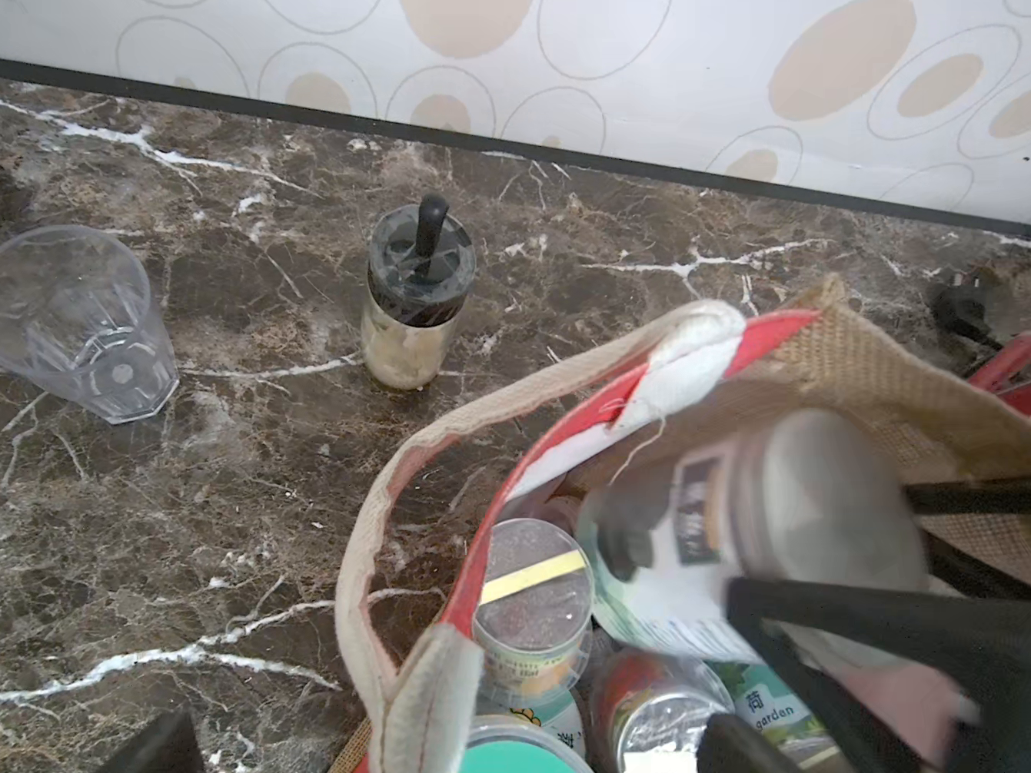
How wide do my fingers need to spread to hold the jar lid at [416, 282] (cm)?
Measured across, the jar lid at [416, 282] comes to 6.5 centimetres.
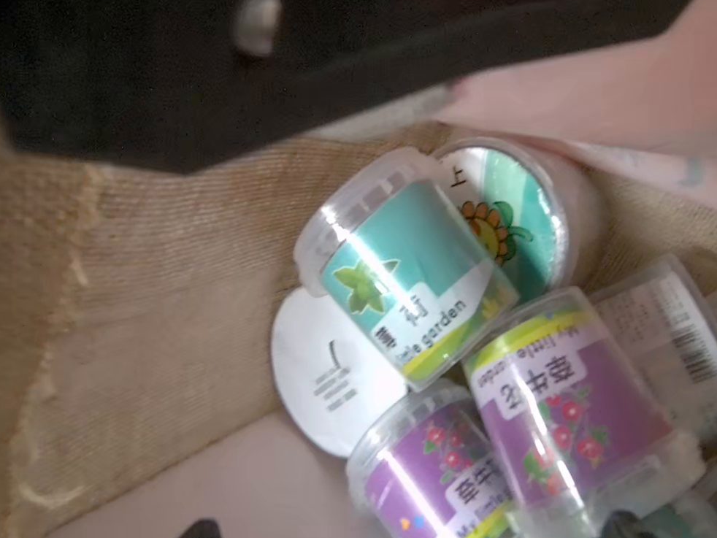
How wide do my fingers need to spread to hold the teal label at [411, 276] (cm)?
Measured across, the teal label at [411, 276] comes to 5.0 centimetres.
